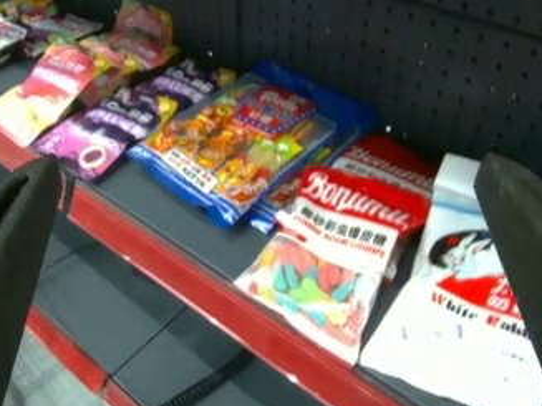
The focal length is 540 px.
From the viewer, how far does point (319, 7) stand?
64.4 cm

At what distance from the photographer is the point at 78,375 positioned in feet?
3.046

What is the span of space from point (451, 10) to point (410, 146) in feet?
0.570

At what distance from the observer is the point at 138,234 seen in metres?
0.561

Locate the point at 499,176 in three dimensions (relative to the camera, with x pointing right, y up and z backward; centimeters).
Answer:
(4.9, 0.6, -12.2)

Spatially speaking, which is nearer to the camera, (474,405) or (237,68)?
(474,405)

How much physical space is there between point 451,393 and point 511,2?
352mm

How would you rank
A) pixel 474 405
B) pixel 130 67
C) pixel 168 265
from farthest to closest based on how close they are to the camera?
pixel 130 67 > pixel 168 265 > pixel 474 405

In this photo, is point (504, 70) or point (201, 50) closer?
point (504, 70)

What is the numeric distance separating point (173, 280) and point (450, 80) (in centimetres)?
36.0

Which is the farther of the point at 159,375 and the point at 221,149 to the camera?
the point at 159,375

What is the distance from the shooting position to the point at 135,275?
3.333 ft

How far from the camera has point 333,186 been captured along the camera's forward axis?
54.9cm

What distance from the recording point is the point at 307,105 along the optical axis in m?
0.661

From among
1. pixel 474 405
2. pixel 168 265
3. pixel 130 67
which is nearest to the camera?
pixel 474 405

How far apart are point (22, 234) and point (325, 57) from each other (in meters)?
0.618

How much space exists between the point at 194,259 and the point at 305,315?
12.7 cm

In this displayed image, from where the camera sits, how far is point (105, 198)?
0.589 meters

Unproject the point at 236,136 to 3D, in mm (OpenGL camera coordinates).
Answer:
(-39, 74, -618)

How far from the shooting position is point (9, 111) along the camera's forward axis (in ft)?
2.259

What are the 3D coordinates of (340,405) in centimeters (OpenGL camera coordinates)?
(5.8, -17.1, -47.2)

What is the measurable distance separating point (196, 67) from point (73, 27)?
25.8 cm

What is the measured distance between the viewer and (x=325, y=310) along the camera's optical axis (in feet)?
1.578
